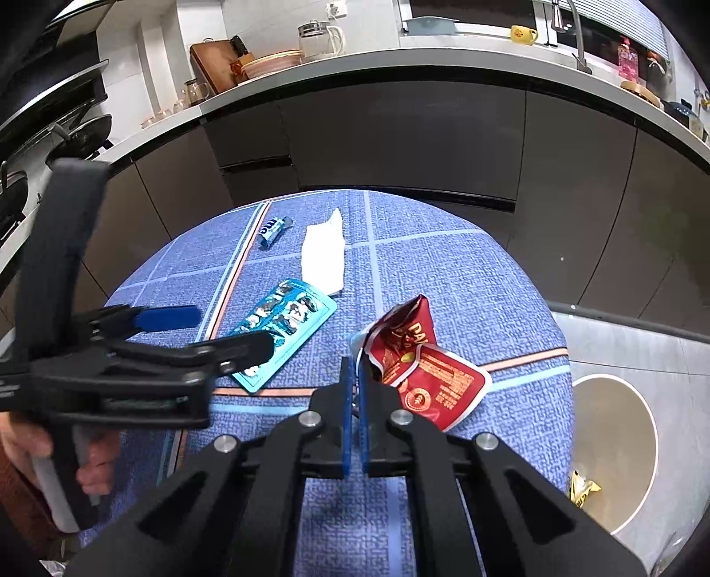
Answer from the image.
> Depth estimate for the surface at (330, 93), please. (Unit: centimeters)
57.6 cm
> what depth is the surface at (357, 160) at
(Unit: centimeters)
70.9 cm
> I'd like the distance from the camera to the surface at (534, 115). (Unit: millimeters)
429 mm
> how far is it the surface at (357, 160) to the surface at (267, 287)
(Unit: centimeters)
59.8 cm
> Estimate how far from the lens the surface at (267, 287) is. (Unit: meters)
0.252 m
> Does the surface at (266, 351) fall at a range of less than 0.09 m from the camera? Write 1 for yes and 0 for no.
0
